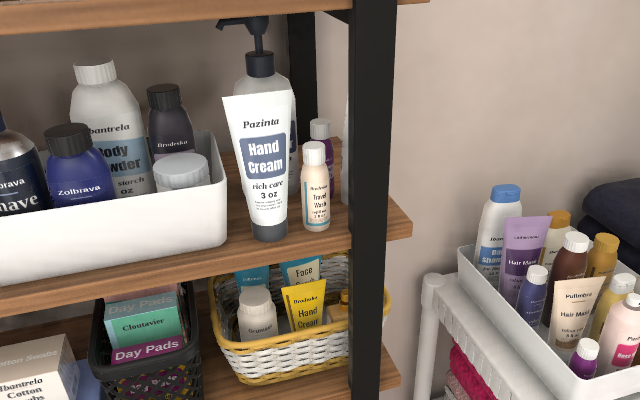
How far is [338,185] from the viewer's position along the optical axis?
24.66 inches

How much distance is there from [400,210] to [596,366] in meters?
0.385

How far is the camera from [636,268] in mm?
884

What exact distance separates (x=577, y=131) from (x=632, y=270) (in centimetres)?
27.0

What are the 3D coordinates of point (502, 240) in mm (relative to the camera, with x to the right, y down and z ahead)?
(320, 71, 869)

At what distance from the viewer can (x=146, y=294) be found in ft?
2.008

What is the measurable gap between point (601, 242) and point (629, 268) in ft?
0.371

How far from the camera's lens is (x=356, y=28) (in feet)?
1.372

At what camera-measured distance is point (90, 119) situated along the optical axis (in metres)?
0.486

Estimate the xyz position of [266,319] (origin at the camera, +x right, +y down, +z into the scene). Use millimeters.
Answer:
(-67, 151, 624)

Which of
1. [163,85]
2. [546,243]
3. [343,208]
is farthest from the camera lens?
[546,243]

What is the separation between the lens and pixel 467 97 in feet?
2.736

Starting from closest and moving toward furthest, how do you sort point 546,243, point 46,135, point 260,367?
1. point 46,135
2. point 260,367
3. point 546,243

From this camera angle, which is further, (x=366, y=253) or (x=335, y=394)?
(x=335, y=394)

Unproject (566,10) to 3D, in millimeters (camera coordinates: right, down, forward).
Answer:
(403, -310, 810)

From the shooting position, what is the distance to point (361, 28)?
1.375 feet

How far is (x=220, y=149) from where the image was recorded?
0.752 metres

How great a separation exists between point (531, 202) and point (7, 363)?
2.973 ft

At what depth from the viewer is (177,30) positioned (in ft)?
2.155

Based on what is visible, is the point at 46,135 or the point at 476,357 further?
the point at 476,357

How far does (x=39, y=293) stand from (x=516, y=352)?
0.696 meters

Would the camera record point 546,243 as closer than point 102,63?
No

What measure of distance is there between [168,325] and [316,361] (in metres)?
0.198
